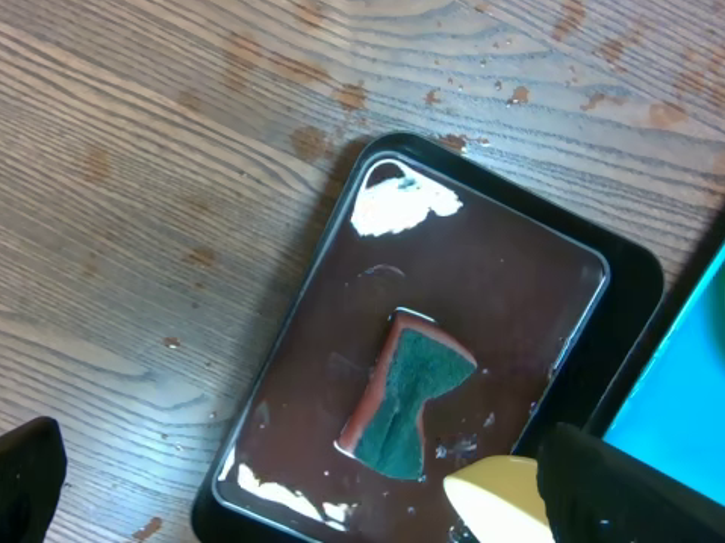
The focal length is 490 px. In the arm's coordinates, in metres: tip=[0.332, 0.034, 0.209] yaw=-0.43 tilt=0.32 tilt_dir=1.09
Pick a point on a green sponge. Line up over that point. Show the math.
Green sponge: at (407, 398)
Spot straight below the gripper: (296, 278)
Offset right in the image ≈ 0.068 m
Offset up in the image ≈ -0.068 m
Image right, in the arm's axes = (cos(yaw), sin(yaw)) = (cos(-0.43), sin(-0.43)) = (0.909, -0.417)
Image up, in the arm's axes = (-sin(yaw), cos(yaw)) = (0.417, 0.909)
Move = offset right · image right + offset up · image up = 0.068 · (0.909, -0.417) + (-0.068) · (0.417, 0.909) = (0.033, -0.090) m
Goal = tip + move = (0.332, 0.034) + (0.033, -0.090) = (0.365, -0.056) m
Length of the move = √(0.033² + (-0.090)²) = 0.096 m
Lined up before moving (within 0.02 m)? 0.096 ≥ 0.02, so no
